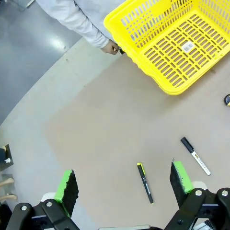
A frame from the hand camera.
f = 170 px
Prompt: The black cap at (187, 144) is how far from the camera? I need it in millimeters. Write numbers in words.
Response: four hundred fifty-one millimetres

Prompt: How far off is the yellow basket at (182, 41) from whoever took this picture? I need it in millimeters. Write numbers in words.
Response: four hundred ninety millimetres

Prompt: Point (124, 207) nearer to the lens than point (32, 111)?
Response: yes

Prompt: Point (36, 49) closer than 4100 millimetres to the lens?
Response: yes

